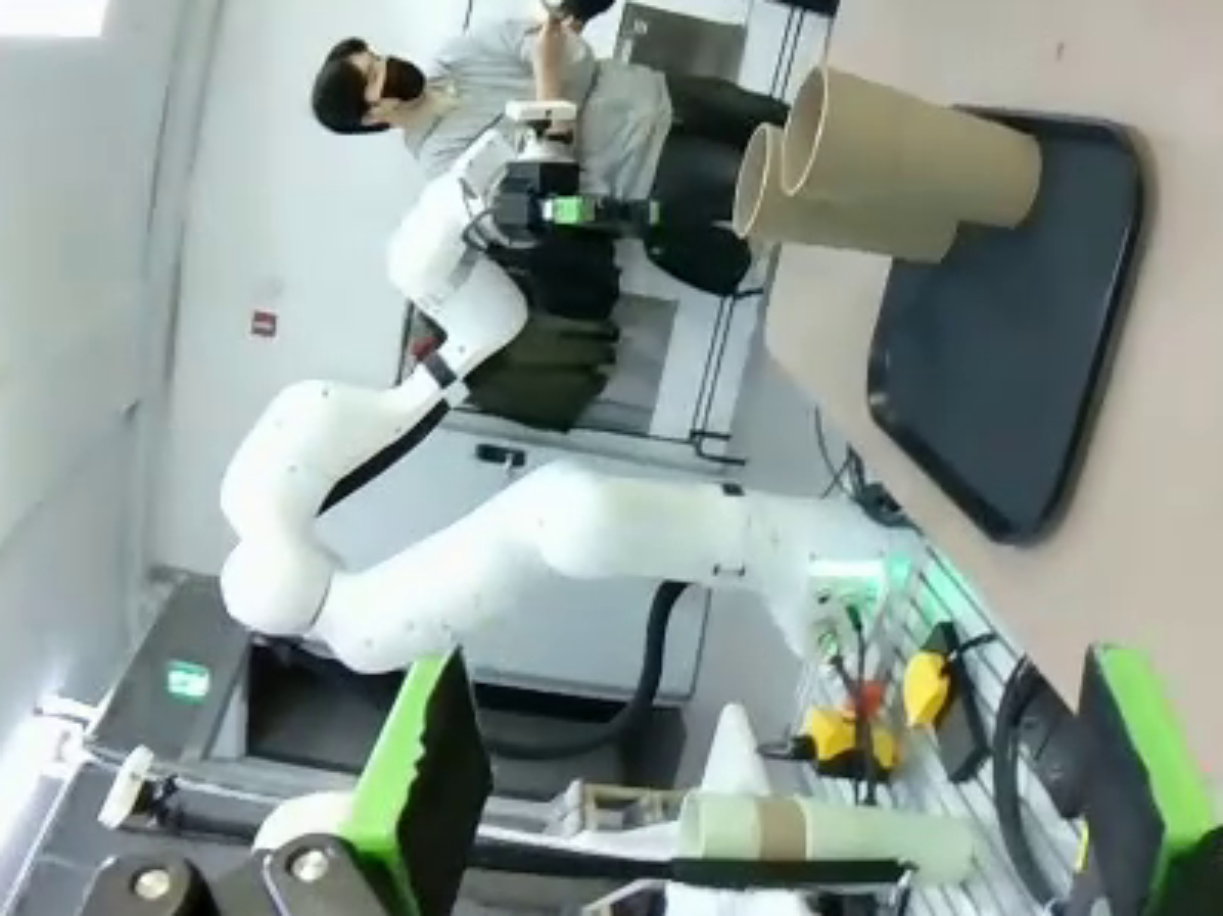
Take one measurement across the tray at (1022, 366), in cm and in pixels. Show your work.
Physical size ~ 26.1 cm
Edge pixels: (950, 498), (1055, 117)
Size in pixels = sqrt((1055 - 950)**2 + (498 - 117)**2) = 395 px
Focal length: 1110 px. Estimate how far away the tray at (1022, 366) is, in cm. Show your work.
Depth = focal length * physical size / size in pixels = 1110 * 26.1 / 395 = 73.3 cm
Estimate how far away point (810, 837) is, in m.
0.86
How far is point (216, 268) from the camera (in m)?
4.27
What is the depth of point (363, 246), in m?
4.38
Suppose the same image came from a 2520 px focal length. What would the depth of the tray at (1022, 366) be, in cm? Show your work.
Depth = focal length * physical size / size in pixels = 2520 * 26.1 / 395 = 166.5 cm
